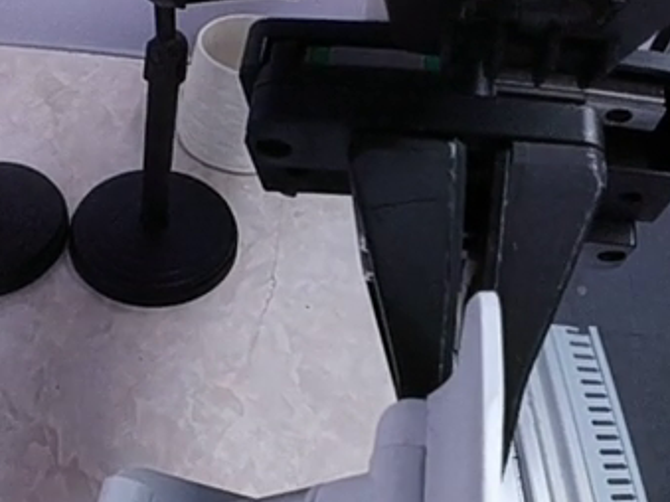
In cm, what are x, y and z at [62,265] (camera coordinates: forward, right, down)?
(42.5, -17.5, 0.8)

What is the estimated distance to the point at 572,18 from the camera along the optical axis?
0.08 metres

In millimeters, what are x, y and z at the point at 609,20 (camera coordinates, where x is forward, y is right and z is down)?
(78, 33, -29)

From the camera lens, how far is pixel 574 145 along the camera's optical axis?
0.411 ft

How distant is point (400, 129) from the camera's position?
131mm

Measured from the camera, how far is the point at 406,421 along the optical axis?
0.10 m

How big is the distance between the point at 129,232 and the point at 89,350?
85mm

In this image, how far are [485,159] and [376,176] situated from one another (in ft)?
0.07

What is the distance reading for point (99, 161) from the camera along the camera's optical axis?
1.631 ft

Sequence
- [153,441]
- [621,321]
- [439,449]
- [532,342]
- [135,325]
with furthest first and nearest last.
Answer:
1. [621,321]
2. [135,325]
3. [153,441]
4. [532,342]
5. [439,449]

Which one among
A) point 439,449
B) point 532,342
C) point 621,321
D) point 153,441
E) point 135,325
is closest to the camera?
point 439,449

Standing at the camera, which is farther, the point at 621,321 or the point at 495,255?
the point at 621,321

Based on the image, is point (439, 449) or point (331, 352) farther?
point (331, 352)

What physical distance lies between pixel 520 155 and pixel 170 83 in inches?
10.91

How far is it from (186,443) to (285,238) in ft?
0.56

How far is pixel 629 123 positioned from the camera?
0.460 feet

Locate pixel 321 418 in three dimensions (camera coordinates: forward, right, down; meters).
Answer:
(0.389, -0.009, 0.094)

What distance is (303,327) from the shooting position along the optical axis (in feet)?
1.42

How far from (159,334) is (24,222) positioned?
0.12 m

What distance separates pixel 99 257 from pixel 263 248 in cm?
11.2

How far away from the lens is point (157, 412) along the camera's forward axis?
37.0cm

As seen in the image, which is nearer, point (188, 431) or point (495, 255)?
point (495, 255)

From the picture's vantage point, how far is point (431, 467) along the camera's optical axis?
0.301 feet
